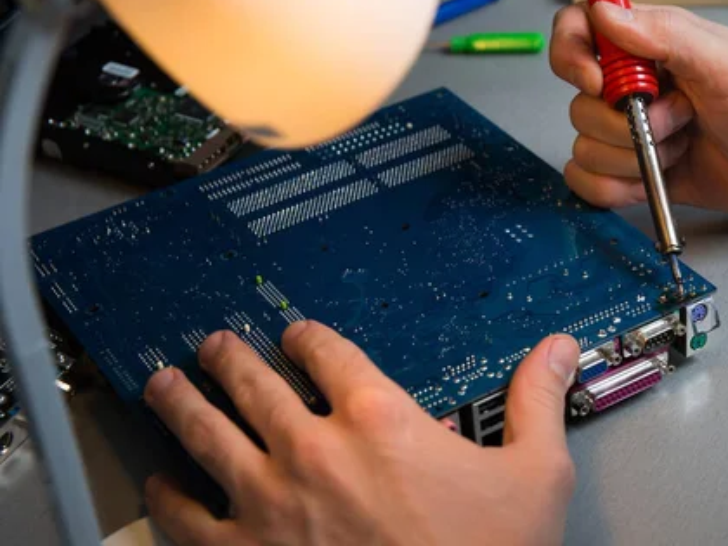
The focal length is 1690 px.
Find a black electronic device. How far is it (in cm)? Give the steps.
Pixel: (129, 115)
Endpoints: (54, 78), (222, 162)
Span in pixels = √((222 − 54)² + (162 − 78)²) = 188 px
Actual span ≈ 9.7 cm
Distance from the camera = focal length × actual span ÷ span in pixels = 1690 × 9.7 ÷ 188 = 87.2 cm
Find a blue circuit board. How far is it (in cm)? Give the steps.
Pixel: (359, 260)
Endpoints: (37, 271), (713, 286)
Span in pixels = √((713 − 37)² + (286 − 271)²) = 676 px
Actual span ≈ 30.4 cm
Distance from the camera = focal length × actual span ÷ span in pixels = 1690 × 30.4 ÷ 676 = 76.0 cm
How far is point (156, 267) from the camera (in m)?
0.762
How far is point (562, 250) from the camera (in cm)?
76.3
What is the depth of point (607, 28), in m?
0.783
